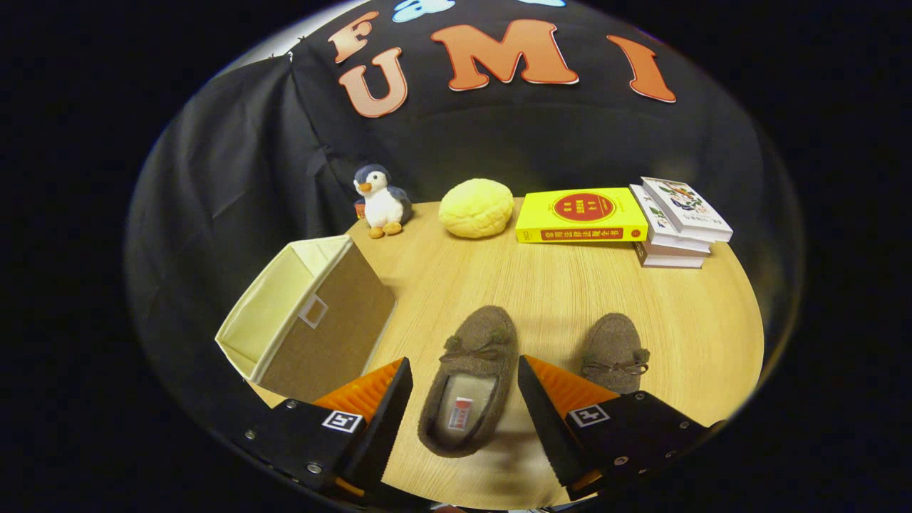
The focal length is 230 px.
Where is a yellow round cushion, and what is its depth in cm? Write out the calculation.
Position in the image: (477, 208)
Opposite edges: (439, 208), (514, 208)
Span in the image = 514 - 439 = 75 px
Real span ≈ 15.7 cm
Depth = focal length · real span / span in the image = 230 · 15.7 / 75 = 48.1 cm
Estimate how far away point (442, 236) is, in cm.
55.5
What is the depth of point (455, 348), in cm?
24.0
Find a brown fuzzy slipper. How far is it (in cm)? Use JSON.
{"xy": [470, 382], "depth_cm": 20.4}
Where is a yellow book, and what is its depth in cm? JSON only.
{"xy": [581, 214], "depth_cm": 41.5}
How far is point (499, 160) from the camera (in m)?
0.624
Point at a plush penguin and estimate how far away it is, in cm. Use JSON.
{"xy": [382, 201], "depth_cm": 57.2}
